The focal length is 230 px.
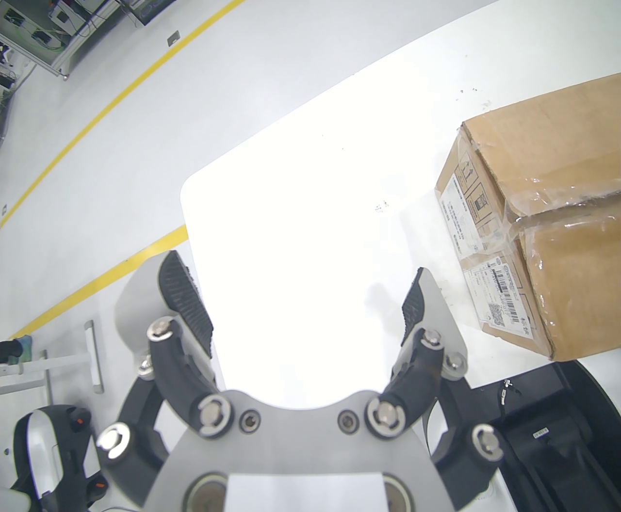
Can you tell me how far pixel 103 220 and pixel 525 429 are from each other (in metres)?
2.407

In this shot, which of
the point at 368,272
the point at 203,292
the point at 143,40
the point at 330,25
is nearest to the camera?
the point at 368,272

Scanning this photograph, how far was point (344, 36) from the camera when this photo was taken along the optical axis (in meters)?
1.189

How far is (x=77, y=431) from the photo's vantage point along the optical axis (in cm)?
125.8

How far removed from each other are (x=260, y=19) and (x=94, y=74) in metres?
1.801

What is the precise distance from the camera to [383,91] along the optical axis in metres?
0.429

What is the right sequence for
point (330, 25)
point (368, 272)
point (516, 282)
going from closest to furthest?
point (516, 282) → point (368, 272) → point (330, 25)

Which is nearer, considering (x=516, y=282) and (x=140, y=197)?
(x=516, y=282)

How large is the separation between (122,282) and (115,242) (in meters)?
0.298

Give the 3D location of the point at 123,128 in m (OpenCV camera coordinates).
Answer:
(-1.365, -0.987, 1.679)

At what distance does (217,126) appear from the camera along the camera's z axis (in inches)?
54.19

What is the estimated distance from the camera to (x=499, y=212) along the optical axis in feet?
0.679

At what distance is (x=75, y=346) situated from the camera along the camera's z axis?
1.535 meters

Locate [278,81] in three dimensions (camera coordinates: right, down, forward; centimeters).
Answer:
(-13.8, -100.5, 128.4)

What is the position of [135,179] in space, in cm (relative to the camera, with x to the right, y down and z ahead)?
(-115.9, -54.2, 155.2)

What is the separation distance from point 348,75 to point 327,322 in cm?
129.9

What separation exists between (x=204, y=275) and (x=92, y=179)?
1.984 metres

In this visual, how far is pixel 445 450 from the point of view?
0.067 metres

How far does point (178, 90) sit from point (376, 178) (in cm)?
181.4

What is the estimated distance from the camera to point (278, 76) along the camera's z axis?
1286 millimetres

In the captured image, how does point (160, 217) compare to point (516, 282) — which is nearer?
point (516, 282)

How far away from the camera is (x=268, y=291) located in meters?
0.455
